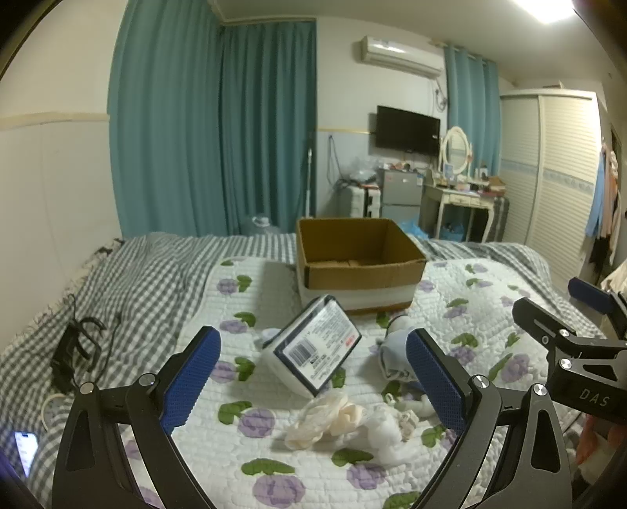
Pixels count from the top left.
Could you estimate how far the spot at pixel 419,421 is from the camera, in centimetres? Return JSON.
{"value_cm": 23.6}
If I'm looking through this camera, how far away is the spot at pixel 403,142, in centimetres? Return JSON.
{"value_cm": 205.9}
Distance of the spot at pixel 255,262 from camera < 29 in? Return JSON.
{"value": true}
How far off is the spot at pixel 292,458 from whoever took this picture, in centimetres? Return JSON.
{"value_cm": 19.7}
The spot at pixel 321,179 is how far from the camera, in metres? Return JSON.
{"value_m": 2.252}
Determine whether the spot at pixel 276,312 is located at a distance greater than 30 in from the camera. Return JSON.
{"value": false}
